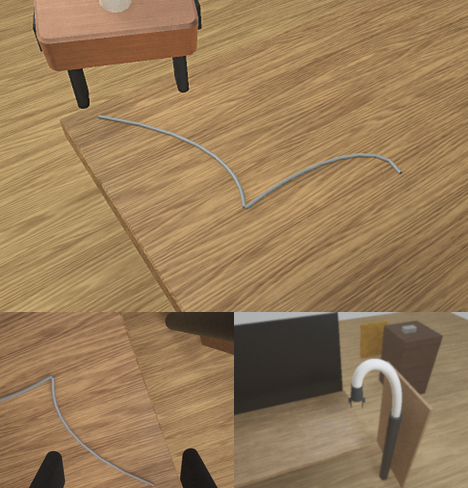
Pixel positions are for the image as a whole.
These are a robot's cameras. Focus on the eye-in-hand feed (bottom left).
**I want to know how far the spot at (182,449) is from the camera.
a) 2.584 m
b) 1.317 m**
b)

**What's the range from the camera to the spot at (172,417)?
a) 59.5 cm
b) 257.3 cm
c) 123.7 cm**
c)

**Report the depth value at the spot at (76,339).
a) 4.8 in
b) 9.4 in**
b)

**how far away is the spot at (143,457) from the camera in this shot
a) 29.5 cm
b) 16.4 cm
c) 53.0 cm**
a)

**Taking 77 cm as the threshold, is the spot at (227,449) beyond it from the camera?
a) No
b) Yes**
b)

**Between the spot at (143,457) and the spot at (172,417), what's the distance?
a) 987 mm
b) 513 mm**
a)

